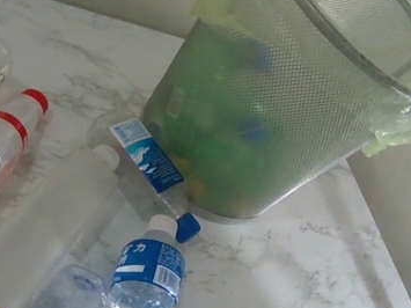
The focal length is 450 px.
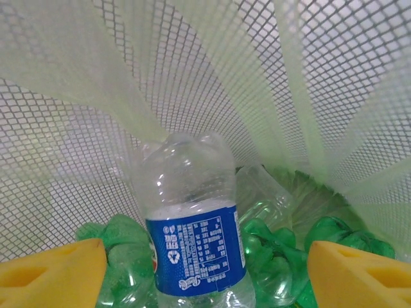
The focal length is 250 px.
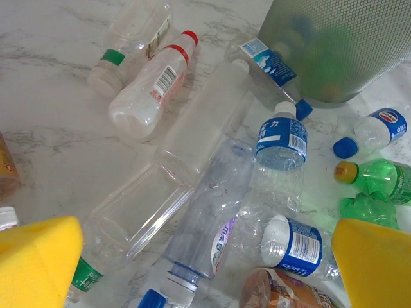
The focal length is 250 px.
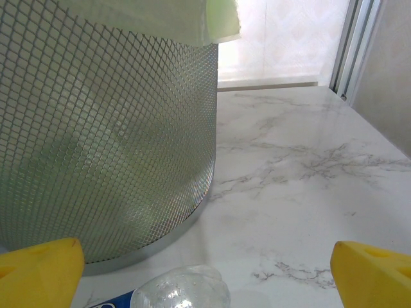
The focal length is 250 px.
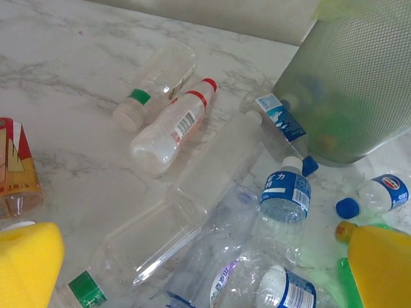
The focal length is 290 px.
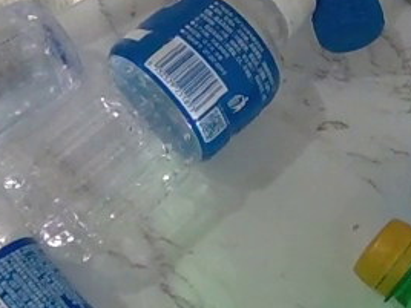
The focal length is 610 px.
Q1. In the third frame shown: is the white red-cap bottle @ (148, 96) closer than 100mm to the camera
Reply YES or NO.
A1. NO

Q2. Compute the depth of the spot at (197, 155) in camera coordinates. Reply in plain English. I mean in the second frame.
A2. The spot at (197, 155) sits about 143mm away.

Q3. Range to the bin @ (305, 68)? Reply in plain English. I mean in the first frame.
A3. It's roughly 377mm from the lens.

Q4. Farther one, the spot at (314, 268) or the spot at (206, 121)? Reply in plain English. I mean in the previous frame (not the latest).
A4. The farther one is the spot at (206, 121).

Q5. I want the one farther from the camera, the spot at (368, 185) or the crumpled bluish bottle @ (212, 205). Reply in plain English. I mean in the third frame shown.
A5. The spot at (368, 185) is further.

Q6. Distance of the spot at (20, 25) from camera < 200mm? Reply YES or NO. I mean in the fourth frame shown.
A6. YES

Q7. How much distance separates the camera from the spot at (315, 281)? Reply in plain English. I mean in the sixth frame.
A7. About 270mm.

